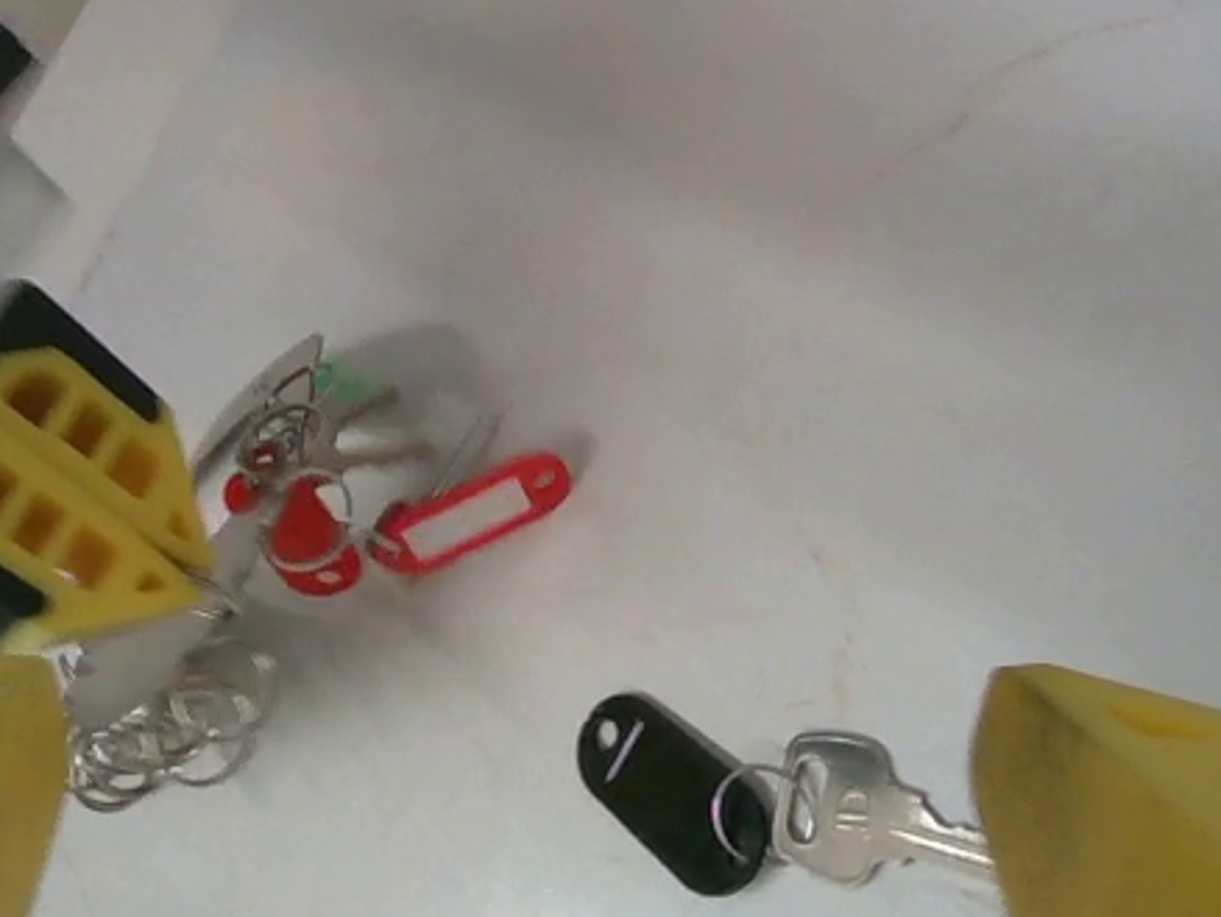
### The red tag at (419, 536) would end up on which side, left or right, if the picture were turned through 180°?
right

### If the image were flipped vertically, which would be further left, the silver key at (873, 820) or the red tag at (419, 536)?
the red tag

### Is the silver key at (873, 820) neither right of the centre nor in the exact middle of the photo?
no

